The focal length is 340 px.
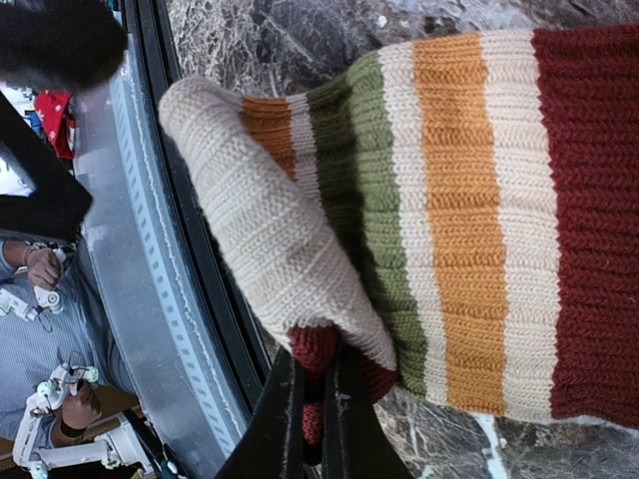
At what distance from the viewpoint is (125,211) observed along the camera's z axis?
0.875 ft

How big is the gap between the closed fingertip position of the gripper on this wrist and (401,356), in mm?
22

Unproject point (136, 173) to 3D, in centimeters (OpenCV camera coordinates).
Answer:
(-12.5, -4.9, 22.2)

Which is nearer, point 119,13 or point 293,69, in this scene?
point 293,69

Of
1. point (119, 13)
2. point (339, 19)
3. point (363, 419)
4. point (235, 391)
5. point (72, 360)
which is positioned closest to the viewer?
point (363, 419)

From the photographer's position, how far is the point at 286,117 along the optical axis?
8.4cm

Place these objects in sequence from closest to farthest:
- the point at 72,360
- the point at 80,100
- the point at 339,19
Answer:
the point at 339,19 < the point at 80,100 < the point at 72,360

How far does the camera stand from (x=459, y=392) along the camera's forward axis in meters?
0.070

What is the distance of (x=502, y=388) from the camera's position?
0.061m

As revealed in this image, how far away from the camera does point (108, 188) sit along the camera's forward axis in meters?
0.305

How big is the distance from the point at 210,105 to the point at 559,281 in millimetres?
77

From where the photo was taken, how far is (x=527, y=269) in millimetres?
54

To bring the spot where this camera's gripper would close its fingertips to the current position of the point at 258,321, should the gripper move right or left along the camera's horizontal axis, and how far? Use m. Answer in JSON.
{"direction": "left", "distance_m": 0.024}

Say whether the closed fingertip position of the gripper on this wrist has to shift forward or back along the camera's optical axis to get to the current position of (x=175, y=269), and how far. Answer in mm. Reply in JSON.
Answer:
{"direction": "forward", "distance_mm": 118}

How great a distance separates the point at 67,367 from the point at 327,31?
103.4cm

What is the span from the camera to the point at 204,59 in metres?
0.137

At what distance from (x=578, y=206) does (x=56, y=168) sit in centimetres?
11.4

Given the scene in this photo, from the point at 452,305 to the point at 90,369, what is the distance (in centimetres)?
102.7

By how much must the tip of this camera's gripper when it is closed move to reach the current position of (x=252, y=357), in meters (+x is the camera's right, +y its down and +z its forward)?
(-0.030, 0.029, 0.083)

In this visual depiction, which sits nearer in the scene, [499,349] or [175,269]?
[499,349]

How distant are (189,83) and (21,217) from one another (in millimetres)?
51

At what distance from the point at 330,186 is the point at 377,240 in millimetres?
19

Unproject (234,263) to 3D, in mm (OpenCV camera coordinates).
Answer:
(-17, 5, 75)

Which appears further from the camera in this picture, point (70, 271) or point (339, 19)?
point (70, 271)

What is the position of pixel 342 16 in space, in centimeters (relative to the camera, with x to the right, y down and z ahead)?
(0.9, -6.3, 8.2)

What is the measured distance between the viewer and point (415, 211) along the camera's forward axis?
0.066m

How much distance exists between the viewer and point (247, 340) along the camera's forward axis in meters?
0.163
